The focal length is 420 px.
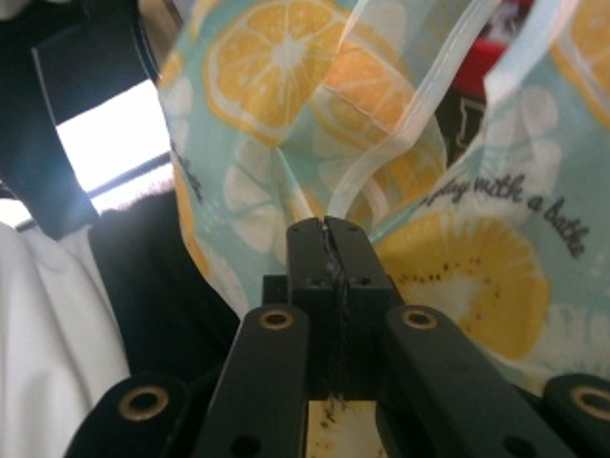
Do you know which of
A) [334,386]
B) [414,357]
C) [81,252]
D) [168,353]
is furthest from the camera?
[81,252]

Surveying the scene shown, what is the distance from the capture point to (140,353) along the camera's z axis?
0.262 metres

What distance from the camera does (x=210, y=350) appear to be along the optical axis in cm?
28.0

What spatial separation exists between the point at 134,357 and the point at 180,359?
0.029m

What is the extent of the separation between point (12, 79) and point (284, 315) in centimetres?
40.9

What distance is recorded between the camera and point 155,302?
289mm

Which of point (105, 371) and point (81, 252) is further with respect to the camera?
point (81, 252)

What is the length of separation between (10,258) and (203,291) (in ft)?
0.406

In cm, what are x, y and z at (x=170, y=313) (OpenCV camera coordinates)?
(-9.5, 6.0, 28.7)

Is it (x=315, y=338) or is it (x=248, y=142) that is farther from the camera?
(x=248, y=142)

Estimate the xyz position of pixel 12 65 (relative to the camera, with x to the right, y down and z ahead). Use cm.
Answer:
(-25.5, -14.2, 34.7)

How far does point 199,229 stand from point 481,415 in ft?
0.432

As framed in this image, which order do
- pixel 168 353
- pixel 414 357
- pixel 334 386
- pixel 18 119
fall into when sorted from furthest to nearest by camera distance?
1. pixel 18 119
2. pixel 168 353
3. pixel 334 386
4. pixel 414 357

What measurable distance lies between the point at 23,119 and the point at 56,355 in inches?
11.29

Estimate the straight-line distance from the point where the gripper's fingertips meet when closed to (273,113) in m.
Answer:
0.065

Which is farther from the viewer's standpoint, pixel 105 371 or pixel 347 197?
pixel 105 371

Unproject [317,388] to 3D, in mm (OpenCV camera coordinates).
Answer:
(2, 32, 82)

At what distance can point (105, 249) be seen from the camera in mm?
317

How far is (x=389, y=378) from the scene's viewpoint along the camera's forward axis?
0.074 meters

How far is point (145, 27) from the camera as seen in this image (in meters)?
0.344

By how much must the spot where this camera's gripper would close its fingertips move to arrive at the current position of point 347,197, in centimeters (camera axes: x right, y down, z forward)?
(1.2, -1.8, 4.1)

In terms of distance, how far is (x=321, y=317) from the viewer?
81 millimetres

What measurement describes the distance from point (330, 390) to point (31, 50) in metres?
0.407

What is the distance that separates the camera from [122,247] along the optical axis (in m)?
0.319

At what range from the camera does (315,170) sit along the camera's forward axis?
0.513ft

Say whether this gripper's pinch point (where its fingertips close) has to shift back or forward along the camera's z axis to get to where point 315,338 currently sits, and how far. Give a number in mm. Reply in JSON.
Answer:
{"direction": "back", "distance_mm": 31}

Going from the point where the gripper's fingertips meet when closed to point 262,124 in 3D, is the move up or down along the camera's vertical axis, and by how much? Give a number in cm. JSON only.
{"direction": "up", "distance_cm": 4.4}
